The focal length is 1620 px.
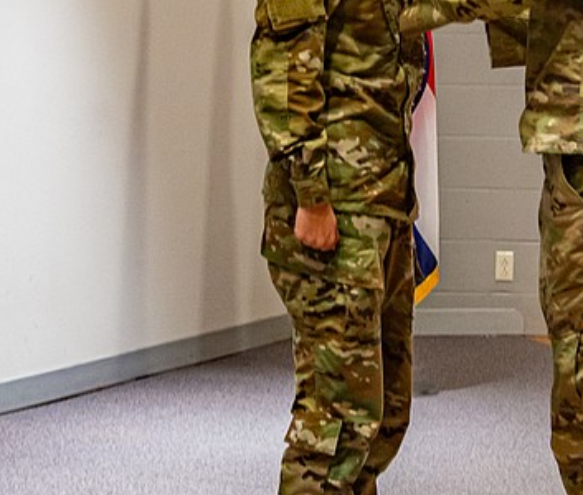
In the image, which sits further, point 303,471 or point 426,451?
point 426,451

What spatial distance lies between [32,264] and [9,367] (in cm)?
32

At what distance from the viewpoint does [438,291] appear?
21.5 ft

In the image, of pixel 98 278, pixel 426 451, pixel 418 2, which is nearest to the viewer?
pixel 418 2

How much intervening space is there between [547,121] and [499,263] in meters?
4.11

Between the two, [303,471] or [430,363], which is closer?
[303,471]

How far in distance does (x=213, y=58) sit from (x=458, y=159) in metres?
1.29

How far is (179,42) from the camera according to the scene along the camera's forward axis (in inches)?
217

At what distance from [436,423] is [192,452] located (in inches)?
32.6

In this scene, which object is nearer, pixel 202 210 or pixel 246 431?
pixel 246 431

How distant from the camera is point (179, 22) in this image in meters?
5.51

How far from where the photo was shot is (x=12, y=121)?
15.5 ft

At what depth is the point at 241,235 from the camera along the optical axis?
6031 mm

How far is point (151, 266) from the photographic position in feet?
17.8

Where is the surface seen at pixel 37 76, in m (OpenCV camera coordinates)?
(-0.76, -0.51, 4.81)

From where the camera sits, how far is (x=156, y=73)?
17.7 feet

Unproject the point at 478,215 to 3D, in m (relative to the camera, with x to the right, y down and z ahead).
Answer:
(0.75, -0.13, 6.57)

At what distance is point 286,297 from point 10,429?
2.03 metres

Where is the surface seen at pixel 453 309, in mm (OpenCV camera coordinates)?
(649, 248, 6572)

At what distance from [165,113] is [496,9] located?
3.12m

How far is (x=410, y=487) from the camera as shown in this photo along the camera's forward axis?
3964mm

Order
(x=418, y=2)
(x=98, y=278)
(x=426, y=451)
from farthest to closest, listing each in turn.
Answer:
(x=98, y=278) > (x=426, y=451) > (x=418, y=2)

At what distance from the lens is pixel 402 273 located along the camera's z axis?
270cm
